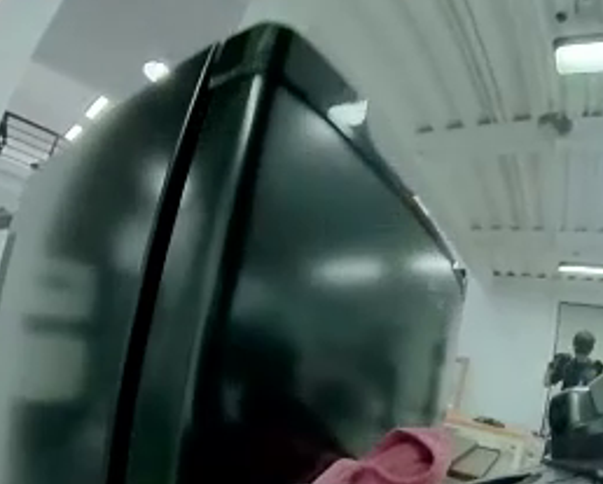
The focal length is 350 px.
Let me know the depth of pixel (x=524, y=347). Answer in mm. 4813 mm
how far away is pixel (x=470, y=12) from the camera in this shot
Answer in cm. 171.7 cm
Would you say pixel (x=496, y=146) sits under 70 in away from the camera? no
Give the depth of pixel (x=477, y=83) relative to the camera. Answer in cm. 216.7 cm
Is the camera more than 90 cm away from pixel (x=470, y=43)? yes
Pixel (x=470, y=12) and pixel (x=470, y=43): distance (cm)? 21.8 cm
